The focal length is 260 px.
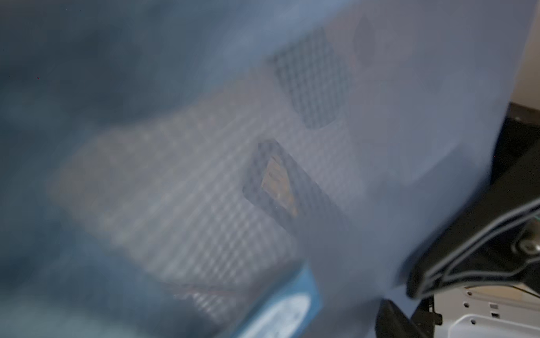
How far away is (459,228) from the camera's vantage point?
9.4 centimetres

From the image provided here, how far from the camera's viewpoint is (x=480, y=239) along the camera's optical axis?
95mm

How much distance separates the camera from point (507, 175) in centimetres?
9.7

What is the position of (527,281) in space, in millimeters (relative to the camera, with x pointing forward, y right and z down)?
(125, 129, 53)

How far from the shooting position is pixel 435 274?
98mm

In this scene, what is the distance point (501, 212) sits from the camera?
0.092m

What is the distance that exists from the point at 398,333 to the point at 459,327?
341 mm

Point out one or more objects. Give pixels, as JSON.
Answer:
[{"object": "pouch", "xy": [195, 174]}]

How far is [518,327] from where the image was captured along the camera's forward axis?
291mm

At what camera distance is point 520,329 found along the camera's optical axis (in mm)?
290

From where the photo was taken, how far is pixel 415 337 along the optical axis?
0.238ft

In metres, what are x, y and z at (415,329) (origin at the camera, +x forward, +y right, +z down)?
(0.075, 0.043, 0.043)
